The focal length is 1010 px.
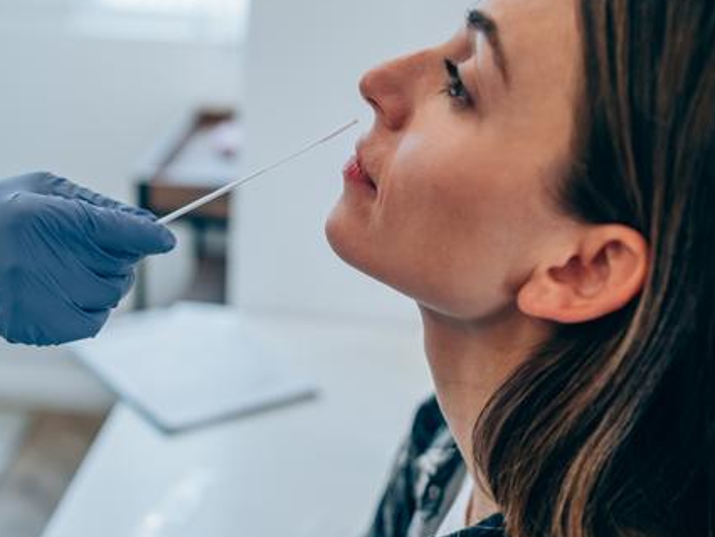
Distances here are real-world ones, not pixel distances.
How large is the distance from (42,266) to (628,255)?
1.57ft

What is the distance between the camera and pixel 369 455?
4.51 ft

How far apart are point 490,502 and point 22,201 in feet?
1.79

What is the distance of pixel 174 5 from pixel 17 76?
444mm

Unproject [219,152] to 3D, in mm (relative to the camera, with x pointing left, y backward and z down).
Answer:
(314, -2282, -264)

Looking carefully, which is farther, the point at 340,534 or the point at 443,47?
the point at 340,534

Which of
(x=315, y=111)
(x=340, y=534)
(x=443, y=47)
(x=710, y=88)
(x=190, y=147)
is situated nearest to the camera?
(x=710, y=88)

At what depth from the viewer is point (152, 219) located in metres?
0.89

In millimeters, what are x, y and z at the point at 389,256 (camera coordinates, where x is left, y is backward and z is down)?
(-29, -907, -11)

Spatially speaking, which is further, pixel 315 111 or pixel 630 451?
pixel 315 111

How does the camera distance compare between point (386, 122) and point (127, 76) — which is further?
point (127, 76)

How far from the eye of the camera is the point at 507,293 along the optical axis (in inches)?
35.4

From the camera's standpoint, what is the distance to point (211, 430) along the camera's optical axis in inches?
54.8

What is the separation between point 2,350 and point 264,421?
1.42m

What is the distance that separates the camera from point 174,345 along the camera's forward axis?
161 centimetres

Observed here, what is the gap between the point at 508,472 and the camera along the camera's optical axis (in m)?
0.89

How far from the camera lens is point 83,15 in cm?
258

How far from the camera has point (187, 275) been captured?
2.58 metres

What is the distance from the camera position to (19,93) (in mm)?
2480

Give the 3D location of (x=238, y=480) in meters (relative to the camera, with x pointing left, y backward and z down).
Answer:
(0.15, -1.29, 0.27)

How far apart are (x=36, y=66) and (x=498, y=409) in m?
1.92

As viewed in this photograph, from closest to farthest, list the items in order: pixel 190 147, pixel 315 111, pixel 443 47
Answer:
pixel 443 47, pixel 315 111, pixel 190 147

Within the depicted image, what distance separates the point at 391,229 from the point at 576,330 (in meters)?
0.18
